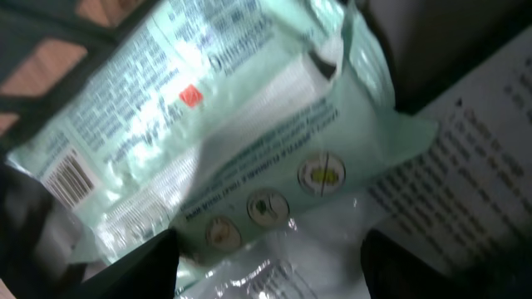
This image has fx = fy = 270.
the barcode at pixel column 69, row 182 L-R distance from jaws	left 0.065 m
